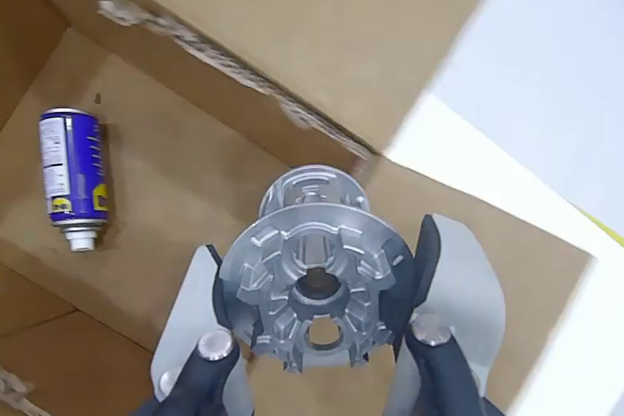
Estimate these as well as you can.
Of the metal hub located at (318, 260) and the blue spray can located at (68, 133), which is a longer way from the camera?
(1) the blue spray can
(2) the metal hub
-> (1) the blue spray can
